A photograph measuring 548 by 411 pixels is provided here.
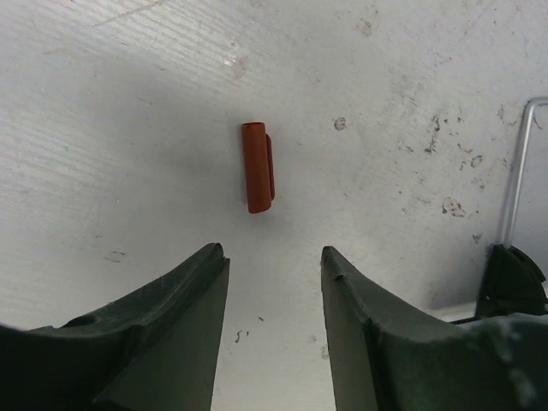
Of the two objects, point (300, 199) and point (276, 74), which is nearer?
point (276, 74)

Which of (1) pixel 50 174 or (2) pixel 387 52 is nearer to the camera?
(1) pixel 50 174

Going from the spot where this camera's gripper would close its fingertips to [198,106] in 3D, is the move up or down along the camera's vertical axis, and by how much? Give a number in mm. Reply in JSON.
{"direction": "up", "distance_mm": 62}

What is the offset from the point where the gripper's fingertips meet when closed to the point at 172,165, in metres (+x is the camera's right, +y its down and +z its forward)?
(-0.045, -0.037, 0.020)

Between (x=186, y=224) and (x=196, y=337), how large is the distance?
0.289 feet

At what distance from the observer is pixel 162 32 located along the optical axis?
151 millimetres

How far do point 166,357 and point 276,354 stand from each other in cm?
16.1

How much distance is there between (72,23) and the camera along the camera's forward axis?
141 millimetres

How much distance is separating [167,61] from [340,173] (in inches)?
3.93

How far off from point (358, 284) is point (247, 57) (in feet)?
0.37

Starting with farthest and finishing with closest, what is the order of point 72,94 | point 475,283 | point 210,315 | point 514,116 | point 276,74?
point 475,283 > point 514,116 > point 276,74 > point 72,94 > point 210,315

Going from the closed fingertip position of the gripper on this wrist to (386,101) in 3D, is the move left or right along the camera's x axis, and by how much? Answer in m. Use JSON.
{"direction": "right", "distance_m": 0.060}

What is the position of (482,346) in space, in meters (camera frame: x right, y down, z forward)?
(0.019, 0.013, 0.032)

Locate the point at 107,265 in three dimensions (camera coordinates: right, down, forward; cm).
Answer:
(-7.8, 2.8, 17.5)

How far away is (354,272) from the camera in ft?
0.35

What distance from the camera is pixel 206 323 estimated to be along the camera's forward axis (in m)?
0.11

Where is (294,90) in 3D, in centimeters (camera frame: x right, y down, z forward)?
(1.0, -5.4, 17.5)

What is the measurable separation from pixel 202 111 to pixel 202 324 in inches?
3.83

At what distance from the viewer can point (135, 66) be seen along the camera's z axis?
0.15 metres

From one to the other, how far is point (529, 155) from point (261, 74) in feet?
0.61

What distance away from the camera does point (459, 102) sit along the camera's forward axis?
206 mm

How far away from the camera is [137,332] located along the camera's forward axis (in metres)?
0.06

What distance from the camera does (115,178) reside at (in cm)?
16.3

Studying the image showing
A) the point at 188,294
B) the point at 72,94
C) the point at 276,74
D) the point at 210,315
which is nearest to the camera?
the point at 188,294

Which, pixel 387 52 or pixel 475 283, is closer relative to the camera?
pixel 387 52

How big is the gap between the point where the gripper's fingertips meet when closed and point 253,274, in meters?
0.06

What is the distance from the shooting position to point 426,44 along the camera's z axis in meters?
0.19
